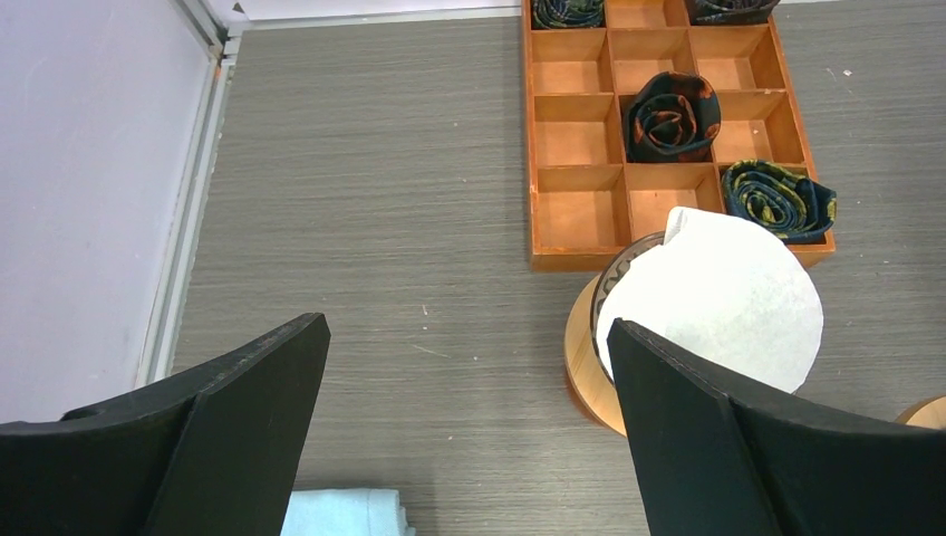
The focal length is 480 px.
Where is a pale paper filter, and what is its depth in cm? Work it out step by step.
Pixel: (717, 290)
Opposite edges: (613, 289), (820, 306)
Apparent span = √((820 − 613)² + (306 − 289)²) = 208 px
Real span ≈ 9.9 cm
Depth = focal length × real span ÷ apparent span = 480 × 9.9 ÷ 208 = 22.8 cm
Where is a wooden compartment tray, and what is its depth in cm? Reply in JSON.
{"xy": [602, 200], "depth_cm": 48.7}
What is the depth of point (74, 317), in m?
0.43
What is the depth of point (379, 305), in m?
0.47
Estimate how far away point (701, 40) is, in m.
0.51
